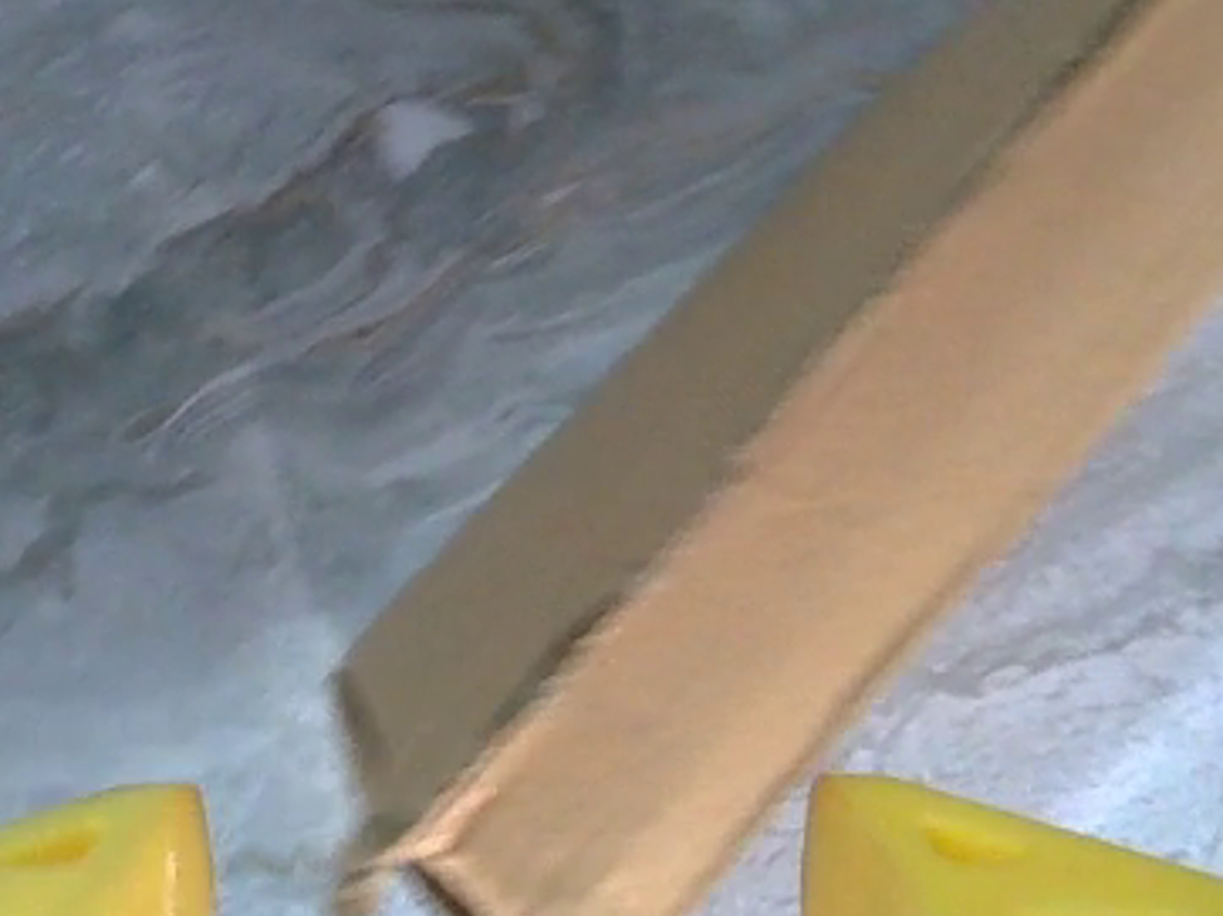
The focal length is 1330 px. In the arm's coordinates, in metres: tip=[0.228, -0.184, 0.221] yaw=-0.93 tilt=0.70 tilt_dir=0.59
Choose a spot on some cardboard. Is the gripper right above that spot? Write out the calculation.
Cardboard: pixel (636, 647)
Where the gripper would land: (482, 793)
Offset right in the picture ≈ 0.018 m
Offset up in the picture ≈ 0.016 m
Picture right, in the arm's axes = (cos(yaw), sin(yaw)) = (cos(-0.93), sin(-0.93)) = (0.598, -0.802)
Picture up, in the arm's axes = (-sin(yaw), cos(yaw)) = (0.802, 0.598)
Move = offset right × picture right + offset up × picture up = 0.018 × (0.598, -0.802) + 0.016 × (0.802, 0.598) = (0.024, -0.005) m
Target = tip + move = (0.228, -0.184) + (0.024, -0.005) = (0.252, -0.189) m
Distance to move = √(0.024² + (-0.005)²) = 0.025 m
Lined up (within 0.02 m)? 0.025 ≥ 0.02, so no
